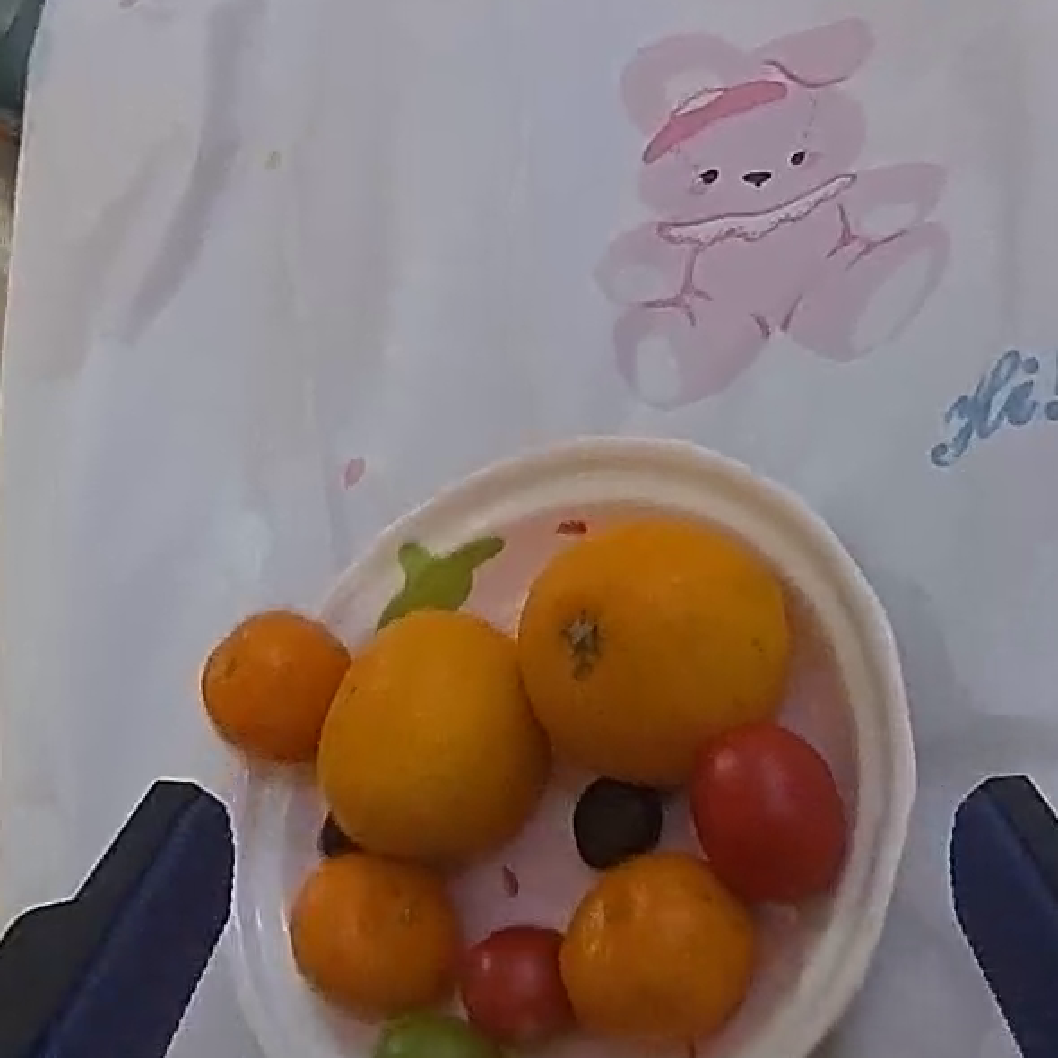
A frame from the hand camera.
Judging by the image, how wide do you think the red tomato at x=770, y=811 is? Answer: That'd be about 3.1 centimeters.
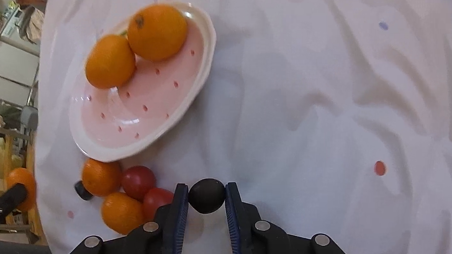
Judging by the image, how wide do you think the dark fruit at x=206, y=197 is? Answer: That'd be about 2.4 centimeters.
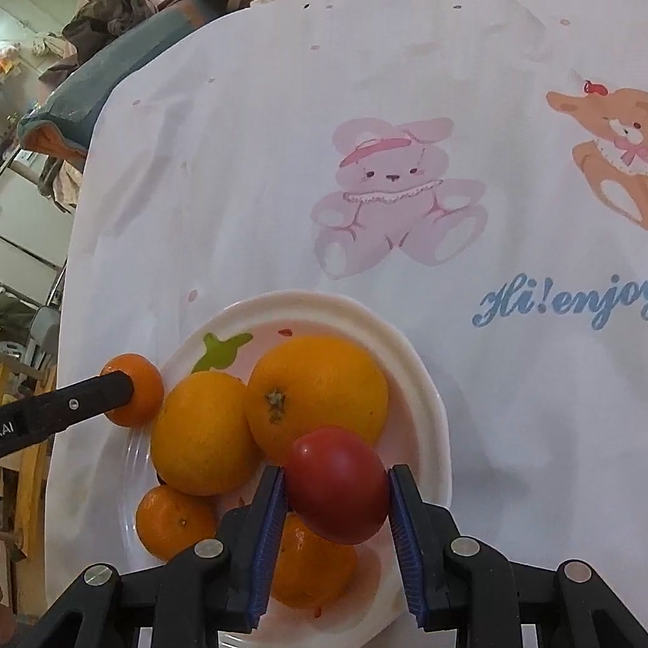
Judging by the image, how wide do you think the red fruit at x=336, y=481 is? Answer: That'd be about 3.7 centimeters.
